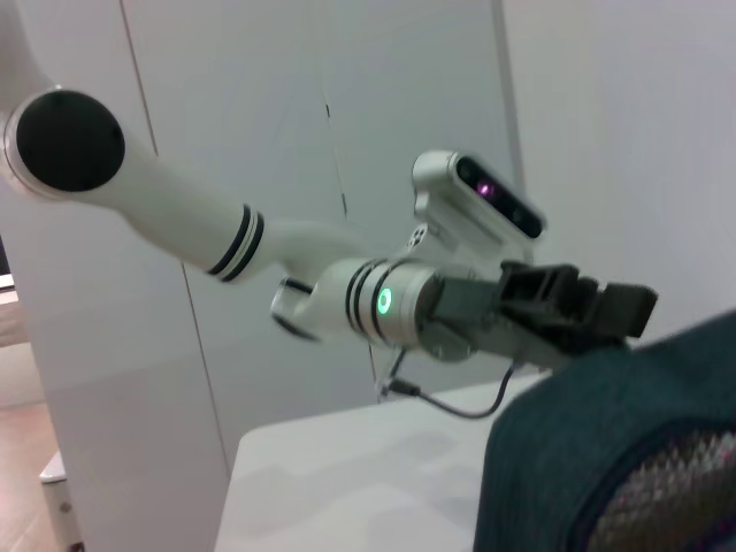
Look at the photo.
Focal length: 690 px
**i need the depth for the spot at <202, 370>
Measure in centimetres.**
160 centimetres, roughly.

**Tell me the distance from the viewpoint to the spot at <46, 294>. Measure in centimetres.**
Approximately 157 centimetres.

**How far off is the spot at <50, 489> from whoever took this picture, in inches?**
Around 83 inches.

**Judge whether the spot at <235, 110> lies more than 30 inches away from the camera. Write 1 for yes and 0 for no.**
1

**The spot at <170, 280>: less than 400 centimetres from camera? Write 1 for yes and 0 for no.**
1

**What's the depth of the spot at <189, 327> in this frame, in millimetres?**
Approximately 1575 millimetres.

